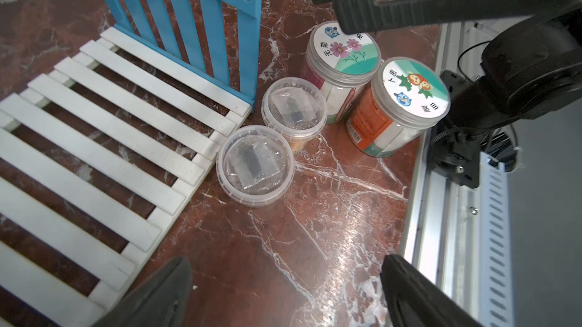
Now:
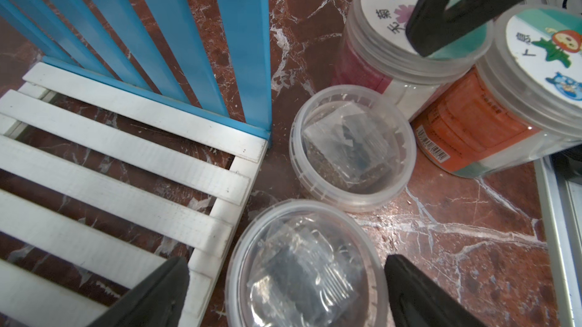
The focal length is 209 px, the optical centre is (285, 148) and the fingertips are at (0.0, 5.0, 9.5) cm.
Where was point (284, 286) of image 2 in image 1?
[245, 161]
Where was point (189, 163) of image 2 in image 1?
[201, 107]
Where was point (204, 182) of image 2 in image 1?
[209, 119]
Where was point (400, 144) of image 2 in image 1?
[321, 114]
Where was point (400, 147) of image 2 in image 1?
[320, 116]
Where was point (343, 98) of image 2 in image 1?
[297, 85]
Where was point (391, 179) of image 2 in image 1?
[311, 127]
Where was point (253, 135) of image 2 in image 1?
[243, 100]
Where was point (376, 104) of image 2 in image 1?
[314, 93]
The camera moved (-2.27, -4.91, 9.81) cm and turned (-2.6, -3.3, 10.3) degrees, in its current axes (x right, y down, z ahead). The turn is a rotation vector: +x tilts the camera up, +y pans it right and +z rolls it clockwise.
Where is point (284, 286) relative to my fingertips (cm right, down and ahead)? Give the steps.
Match in image 1: (245, 161)
Lens distortion: small
Without the rotation = (245, 161) rotated by (2.6, 3.3, -10.3) degrees = (259, 157)
Parallax in y = 157 - 286 = -129 px
Pixels from centre = 157 - 148 = 9 px
Depth = (focal length * move down - pixels from centre * move ahead) / parallax = (209 * (-4.91) - 9 * 9.81) / (-129) = (-1026.19 - 88.29) / (-129) = -1114.48 / (-129) = 8.6 cm
Right of the camera ~ -0.1 cm
Down from the camera ~ 5.4 cm
From the fingertips = (right, down, depth) - fingertips = (-0.1, 5.4, 8.6) - (0.0, 5.0, 9.5) = (-0.1, 0.4, -0.9) cm
Between the fingers? yes
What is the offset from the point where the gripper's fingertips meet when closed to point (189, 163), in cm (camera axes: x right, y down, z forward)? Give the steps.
Match in image 1: (201, 107)
Lens distortion: small, but non-square pixels can throw off triangulation
Estimated depth ~ 15.1 cm
Right of the camera = (x - centre x) * depth / focal length = (189 - 285) * 15.1 / 209 = -6.9 cm
Down from the camera = (y - centre y) * depth / focal length = (163 - 148) * 15.1 / 209 = 1.1 cm
From the fingertips = (right, down, depth) - fingertips = (-6.9, 1.1, 15.1) - (0.0, 5.0, 9.5) = (-6.9, -3.9, 5.6) cm
Between the fingers? no
